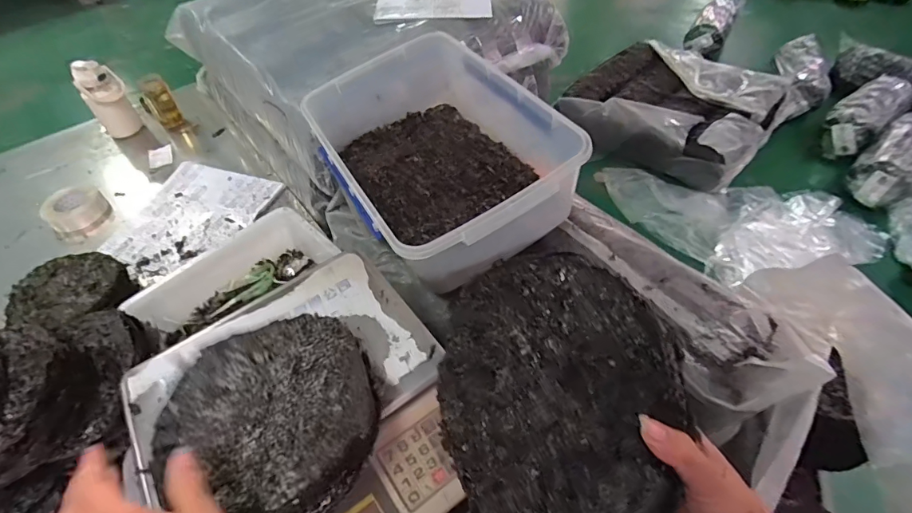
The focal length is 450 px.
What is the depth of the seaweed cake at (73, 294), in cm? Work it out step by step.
Edges: (5, 325), (140, 287)
True size ≈ 28.5 cm
Size in pixels = √((140 − 5)² + (325 − 287)²) = 140 px
Depth = focal length × true size / size in pixels = 450 × 28.5 / 140 = 91.6 cm
